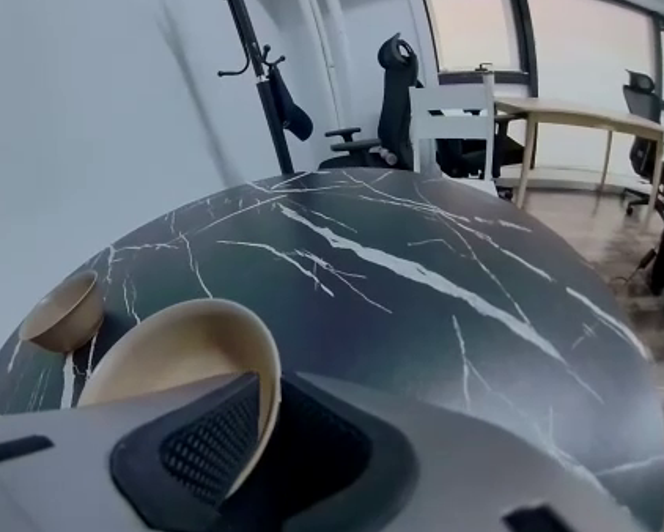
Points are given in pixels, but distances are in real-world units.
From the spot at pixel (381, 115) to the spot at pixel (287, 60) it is 3 feet.
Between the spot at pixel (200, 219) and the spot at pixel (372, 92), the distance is 6 feet.
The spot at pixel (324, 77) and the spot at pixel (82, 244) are 6 feet apart.
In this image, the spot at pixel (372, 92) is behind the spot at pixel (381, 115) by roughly 1 foot.
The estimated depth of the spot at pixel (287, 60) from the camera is 5 feet.
